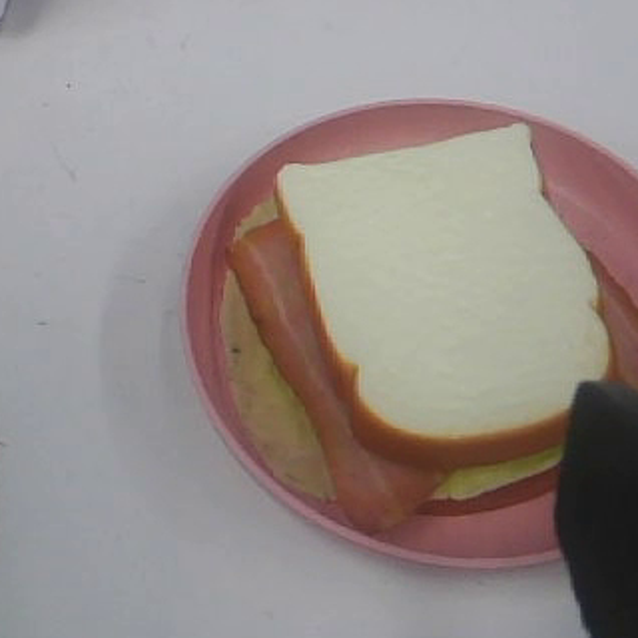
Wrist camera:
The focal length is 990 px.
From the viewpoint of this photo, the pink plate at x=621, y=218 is 42.2 cm away.
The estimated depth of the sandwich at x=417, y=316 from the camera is 35.6 cm.
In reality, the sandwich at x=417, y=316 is 14.2 cm wide.
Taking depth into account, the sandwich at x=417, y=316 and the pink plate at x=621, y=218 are 12.1 cm apart.
